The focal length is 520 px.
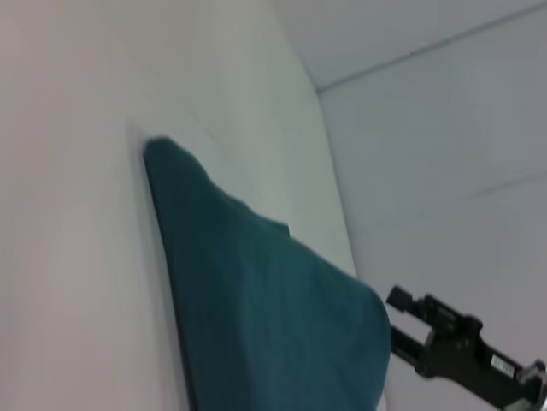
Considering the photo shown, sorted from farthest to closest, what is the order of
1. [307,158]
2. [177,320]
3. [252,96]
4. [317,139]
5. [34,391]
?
[317,139] → [307,158] → [252,96] → [177,320] → [34,391]

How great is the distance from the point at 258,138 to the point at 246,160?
0.253ft

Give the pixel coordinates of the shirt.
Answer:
(257, 292)

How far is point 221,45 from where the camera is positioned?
57.6 cm

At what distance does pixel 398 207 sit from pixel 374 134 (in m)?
0.179

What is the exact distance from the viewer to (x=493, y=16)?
3.446 ft

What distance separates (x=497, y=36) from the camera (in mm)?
1052

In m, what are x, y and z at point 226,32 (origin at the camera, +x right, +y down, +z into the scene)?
(-0.049, -0.207, 0.613)

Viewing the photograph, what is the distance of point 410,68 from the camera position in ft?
3.640

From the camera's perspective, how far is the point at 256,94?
0.662 m

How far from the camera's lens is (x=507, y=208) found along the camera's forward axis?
35.73 inches

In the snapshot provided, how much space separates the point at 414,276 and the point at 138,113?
70.6cm

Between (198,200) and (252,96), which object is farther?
(252,96)

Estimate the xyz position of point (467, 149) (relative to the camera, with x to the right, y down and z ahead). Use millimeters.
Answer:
(373, -111, 982)

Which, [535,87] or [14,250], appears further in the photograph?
[535,87]

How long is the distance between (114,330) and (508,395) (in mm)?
396

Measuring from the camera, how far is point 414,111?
3.495ft

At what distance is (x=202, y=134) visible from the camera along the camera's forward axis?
44.0cm
